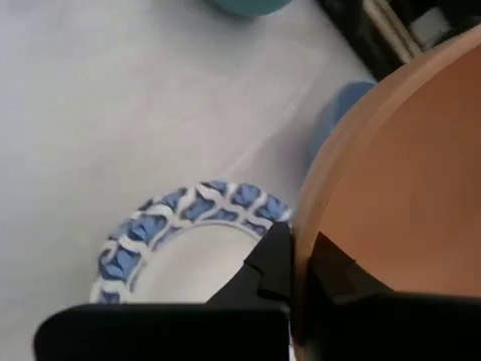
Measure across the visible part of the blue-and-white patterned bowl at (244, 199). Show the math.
Physical size ≈ 14.9 cm
Opposite edges: (98, 267), (282, 202)
Size in pixels = sqrt((282 - 98)^2 + (267 - 202)^2) = 195 px
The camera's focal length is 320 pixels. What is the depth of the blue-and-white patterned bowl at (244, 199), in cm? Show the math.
Depth = focal length * physical size / size in pixels = 320 * 14.9 / 195 = 24.5 cm
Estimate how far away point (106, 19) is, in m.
0.326
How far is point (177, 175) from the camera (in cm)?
31.6
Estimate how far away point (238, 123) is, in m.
0.373
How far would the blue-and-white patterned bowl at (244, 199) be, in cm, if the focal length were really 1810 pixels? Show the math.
Depth = focal length * physical size / size in pixels = 1810 * 14.9 / 195 = 138.3 cm
